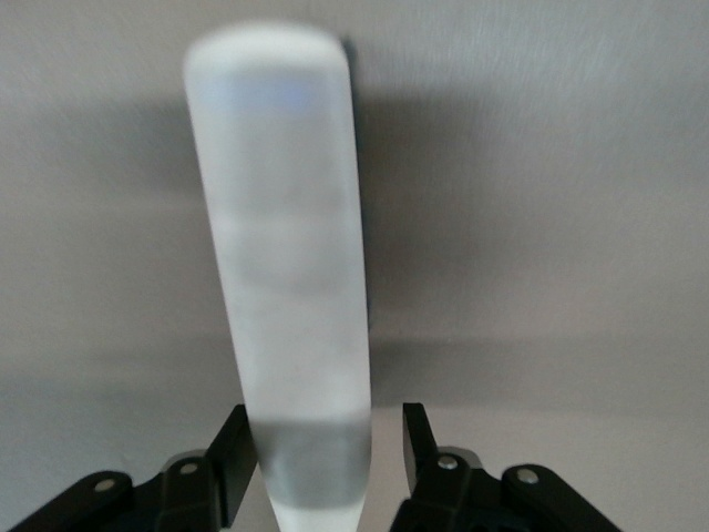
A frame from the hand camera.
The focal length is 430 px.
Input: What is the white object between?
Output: The lower end of the white object is between the two black gripper fingers.
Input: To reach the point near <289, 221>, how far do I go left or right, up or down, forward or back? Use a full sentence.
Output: Seen from the gripper's frame, the fingertips reach the point near <289, 221> by moving 0.7 cm left, 7.7 cm up and 4.3 cm back.
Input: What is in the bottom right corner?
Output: It is a black gripper finger with metal screws.
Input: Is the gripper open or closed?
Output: The gripper is open, with its fingers apart.
